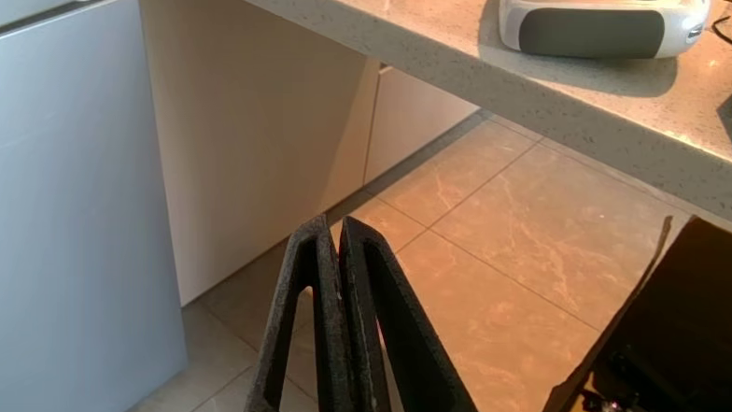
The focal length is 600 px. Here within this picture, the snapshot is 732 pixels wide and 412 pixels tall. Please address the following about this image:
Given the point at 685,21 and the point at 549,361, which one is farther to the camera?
the point at 549,361

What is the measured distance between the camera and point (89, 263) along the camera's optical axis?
32.42 inches

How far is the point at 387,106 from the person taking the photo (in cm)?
144.9

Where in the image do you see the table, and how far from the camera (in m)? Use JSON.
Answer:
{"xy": [526, 86], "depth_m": 0.508}

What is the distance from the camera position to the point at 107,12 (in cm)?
67.9

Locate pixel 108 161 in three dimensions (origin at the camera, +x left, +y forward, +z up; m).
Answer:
(0.345, 0.774, 0.061)

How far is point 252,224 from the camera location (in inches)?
49.05

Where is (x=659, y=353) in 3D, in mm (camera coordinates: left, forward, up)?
(-592, 1284, -303)

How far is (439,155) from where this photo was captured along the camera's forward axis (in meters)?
1.84

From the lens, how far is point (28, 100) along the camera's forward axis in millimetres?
645

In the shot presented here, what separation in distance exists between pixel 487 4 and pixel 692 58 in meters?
0.18

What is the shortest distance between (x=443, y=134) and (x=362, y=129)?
50.3 centimetres

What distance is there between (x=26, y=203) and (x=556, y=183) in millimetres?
1461

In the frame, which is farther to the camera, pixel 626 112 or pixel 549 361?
pixel 549 361

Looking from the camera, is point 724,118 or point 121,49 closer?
point 724,118

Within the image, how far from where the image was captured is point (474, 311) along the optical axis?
140.7cm

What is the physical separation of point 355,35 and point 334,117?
2.347 ft

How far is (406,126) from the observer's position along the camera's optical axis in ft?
5.19
